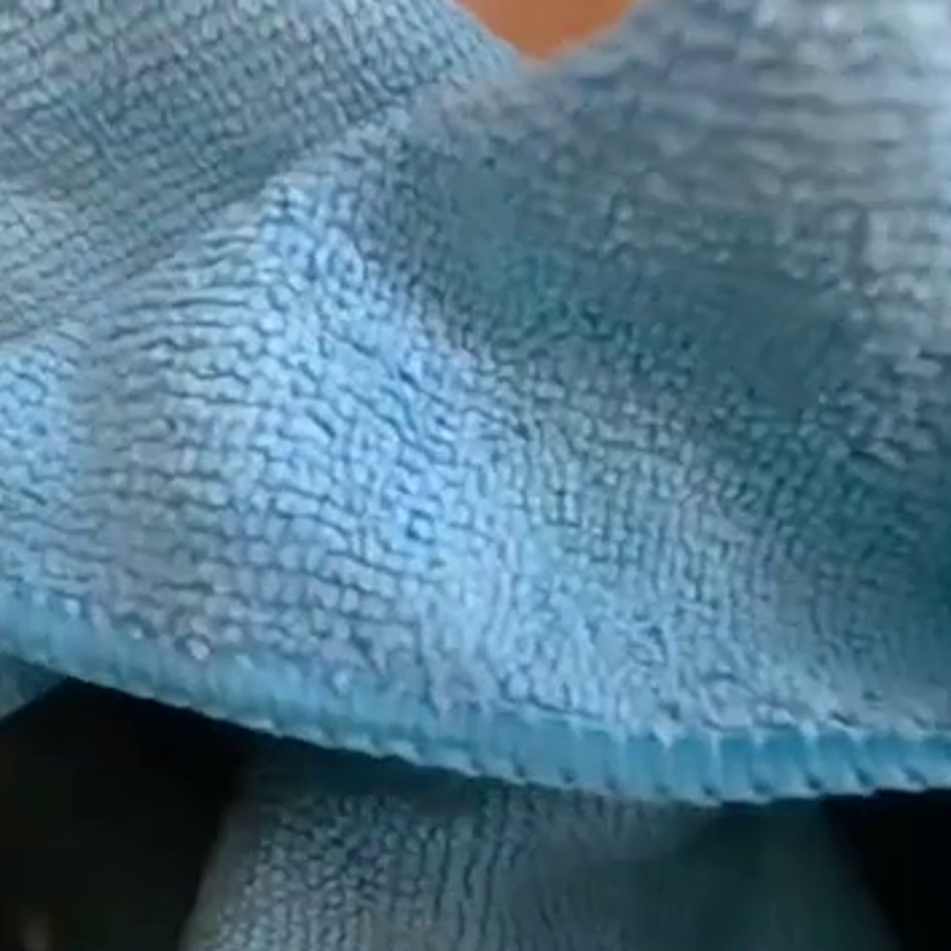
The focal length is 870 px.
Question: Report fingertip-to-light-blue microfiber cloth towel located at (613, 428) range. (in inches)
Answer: 1.7 in

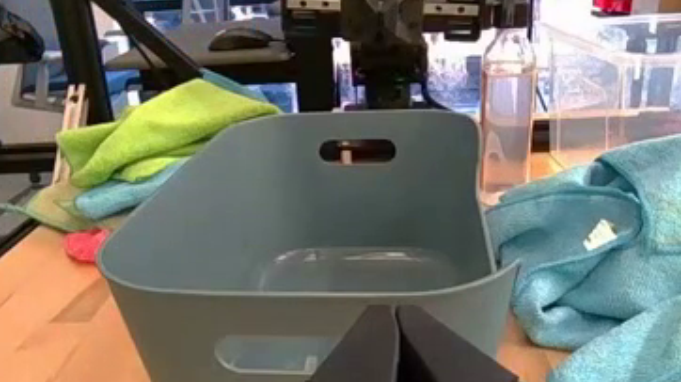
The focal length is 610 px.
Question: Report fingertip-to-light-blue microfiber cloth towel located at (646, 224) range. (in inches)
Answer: 12.6 in

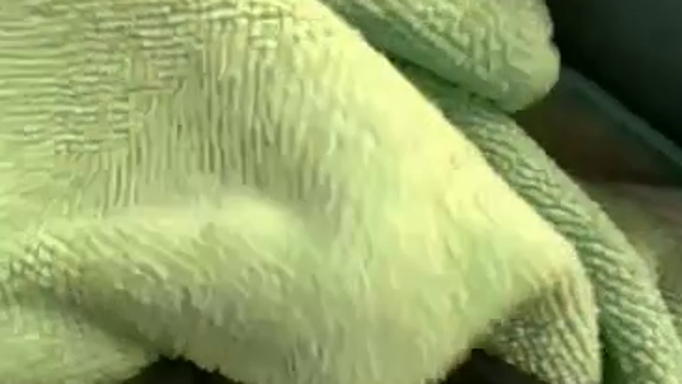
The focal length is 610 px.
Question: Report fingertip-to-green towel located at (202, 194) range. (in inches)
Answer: 1.6 in

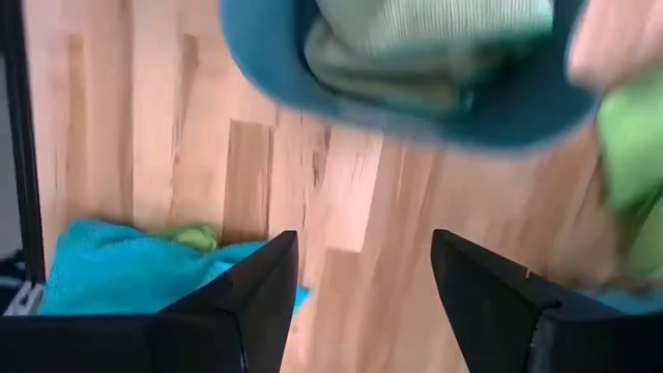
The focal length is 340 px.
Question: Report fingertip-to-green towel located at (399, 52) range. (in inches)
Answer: 6.1 in

